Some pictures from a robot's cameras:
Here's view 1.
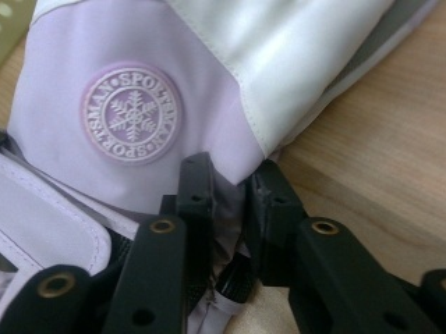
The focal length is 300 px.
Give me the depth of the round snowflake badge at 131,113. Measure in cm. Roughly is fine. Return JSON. {"result_cm": 9}
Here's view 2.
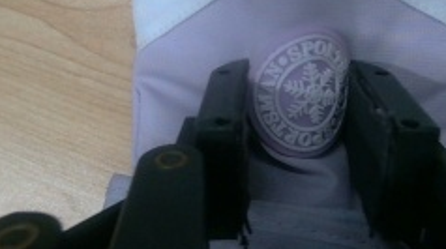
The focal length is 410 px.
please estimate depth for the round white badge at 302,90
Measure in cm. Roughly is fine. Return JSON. {"result_cm": 9}
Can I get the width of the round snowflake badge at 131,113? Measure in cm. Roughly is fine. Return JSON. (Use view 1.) {"result_cm": 3}
